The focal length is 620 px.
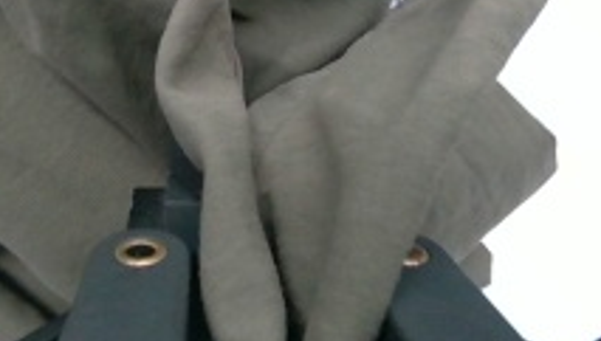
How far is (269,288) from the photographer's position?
81 millimetres

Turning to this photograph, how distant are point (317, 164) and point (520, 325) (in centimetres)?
13.8

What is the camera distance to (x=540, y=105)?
9.74 inches

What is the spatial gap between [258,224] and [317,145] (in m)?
0.014

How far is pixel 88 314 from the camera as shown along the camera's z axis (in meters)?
0.063

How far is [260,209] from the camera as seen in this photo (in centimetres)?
8.9

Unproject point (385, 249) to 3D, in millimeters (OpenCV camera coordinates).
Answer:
(9, 9, 75)

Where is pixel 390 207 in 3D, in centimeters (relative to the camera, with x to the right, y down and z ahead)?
(1.0, 0.4, 7.6)

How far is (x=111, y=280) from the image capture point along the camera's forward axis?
0.070m

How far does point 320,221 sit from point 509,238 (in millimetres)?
148

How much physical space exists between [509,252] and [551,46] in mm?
99

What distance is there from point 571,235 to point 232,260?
0.556 feet

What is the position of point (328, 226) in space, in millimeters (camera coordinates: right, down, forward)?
(3, 7, 83)

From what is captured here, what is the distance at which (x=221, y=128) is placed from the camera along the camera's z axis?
8.8cm

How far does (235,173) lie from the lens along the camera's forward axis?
0.284 feet

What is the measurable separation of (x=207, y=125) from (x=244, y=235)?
0.056 ft

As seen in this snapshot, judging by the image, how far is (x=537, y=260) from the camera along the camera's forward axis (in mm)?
214

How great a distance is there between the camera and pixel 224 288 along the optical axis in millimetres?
79
